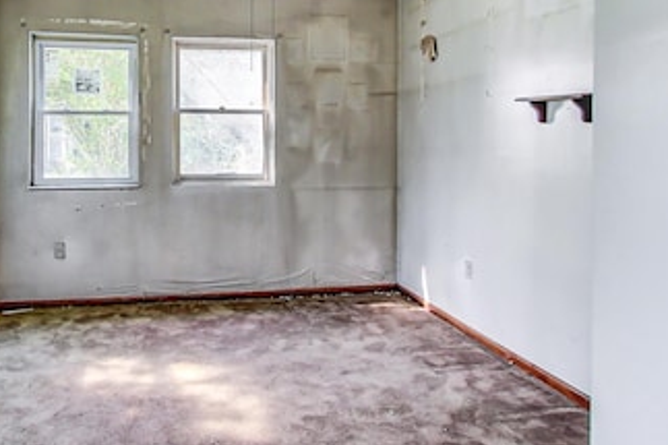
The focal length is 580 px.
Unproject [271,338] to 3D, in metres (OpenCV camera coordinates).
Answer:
(-0.42, 0.71, 3.79)

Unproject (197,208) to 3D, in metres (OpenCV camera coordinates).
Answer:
(-1.07, -0.12, 4.39)

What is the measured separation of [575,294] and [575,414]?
0.54 meters

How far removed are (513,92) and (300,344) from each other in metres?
1.94

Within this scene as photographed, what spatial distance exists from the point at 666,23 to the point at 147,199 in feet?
11.6

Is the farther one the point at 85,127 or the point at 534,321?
the point at 85,127

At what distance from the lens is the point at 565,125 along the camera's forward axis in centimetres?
307

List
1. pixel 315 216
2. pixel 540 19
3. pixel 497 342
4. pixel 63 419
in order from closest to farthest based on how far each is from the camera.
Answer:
1. pixel 63 419
2. pixel 540 19
3. pixel 497 342
4. pixel 315 216

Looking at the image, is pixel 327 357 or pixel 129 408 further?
pixel 327 357

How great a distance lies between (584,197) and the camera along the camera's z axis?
301 centimetres

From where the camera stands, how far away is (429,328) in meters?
4.16

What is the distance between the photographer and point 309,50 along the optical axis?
4.50m

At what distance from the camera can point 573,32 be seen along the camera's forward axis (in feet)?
9.59

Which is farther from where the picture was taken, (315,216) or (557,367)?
(315,216)

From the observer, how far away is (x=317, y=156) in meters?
4.66

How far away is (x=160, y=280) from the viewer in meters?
4.38

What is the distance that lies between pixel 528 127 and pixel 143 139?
2604 mm

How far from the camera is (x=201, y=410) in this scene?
2786 millimetres

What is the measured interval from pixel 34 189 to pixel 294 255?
2.06m

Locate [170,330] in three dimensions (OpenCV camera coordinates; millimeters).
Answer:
(-1095, 690, 3824)

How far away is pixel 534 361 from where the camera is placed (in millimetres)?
3452

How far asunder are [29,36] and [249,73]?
5.47ft

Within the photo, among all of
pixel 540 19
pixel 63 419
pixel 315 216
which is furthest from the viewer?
pixel 315 216
